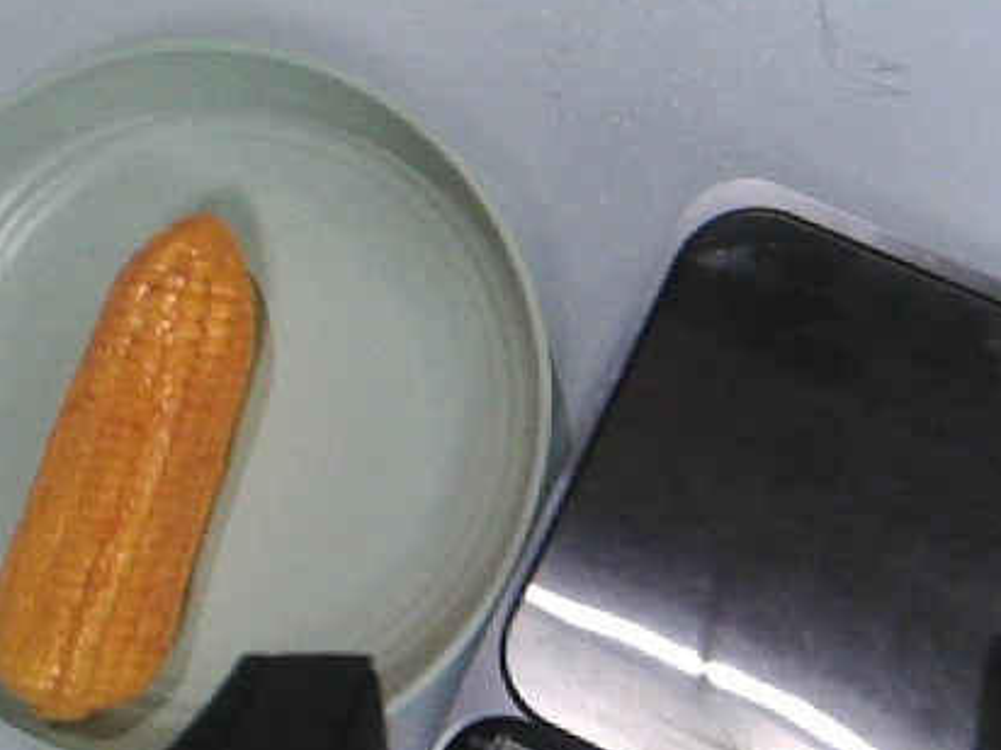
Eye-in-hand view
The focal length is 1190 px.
Operator: Longest visible extent of the corn seen at [105, 547]? [cm] Roughly is fine. Just the number.
Robot: 13
Operator: From the camera, how far is the plate seen at [392, 450]? [cm] Roughly is fine. Just the number.
Robot: 33
Operator: What's the z-distance of the scale seen at [866, 462] from the camera? [cm] Roughly is fine. Just the number.
Robot: 29
